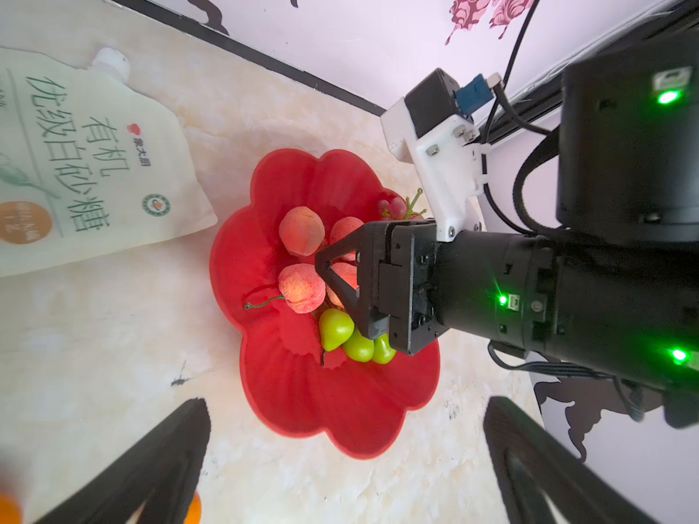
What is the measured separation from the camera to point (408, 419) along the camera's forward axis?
1.092ft

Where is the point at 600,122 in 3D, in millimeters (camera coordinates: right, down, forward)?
(88, -46, 102)

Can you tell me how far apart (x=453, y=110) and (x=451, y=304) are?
10.0 cm

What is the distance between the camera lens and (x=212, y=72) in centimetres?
27.6

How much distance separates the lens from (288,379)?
23.3cm

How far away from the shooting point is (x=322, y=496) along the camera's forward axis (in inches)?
9.83

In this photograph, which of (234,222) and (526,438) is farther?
(234,222)

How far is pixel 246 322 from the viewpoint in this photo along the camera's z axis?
0.20m

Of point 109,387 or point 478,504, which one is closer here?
point 109,387

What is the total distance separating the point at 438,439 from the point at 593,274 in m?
0.30

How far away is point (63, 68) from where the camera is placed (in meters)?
0.19

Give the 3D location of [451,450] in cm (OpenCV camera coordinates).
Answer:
(12.2, 21.2, 36.6)

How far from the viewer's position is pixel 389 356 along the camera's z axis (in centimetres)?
29.5

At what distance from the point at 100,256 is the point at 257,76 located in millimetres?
232

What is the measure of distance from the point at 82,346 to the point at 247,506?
14.8cm

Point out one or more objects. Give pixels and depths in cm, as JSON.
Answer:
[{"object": "white pouch", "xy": [56, 158], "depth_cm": 17.8}]

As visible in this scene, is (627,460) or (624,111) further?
(627,460)

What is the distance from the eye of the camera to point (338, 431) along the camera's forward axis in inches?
8.66
